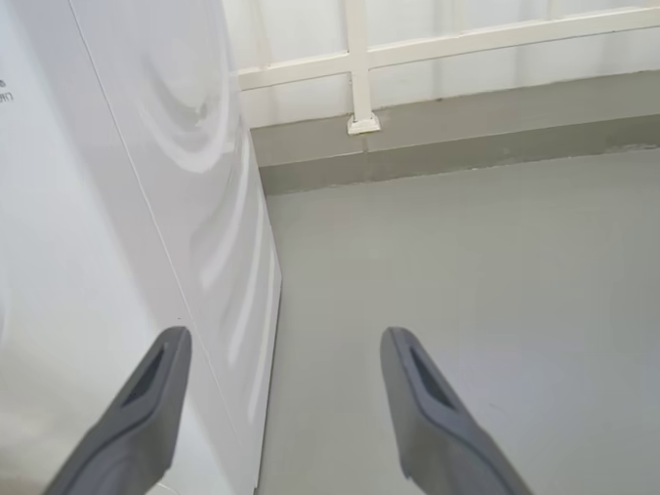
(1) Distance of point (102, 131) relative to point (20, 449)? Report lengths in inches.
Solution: Straight line: 12 in.
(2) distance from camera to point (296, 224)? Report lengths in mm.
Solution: Approximately 915 mm.
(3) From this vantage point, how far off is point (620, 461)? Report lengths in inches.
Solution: About 19 in.
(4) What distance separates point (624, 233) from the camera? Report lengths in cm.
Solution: Looks like 76 cm.
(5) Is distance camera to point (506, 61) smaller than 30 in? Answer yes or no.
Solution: No
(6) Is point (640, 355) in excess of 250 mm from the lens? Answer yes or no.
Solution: Yes
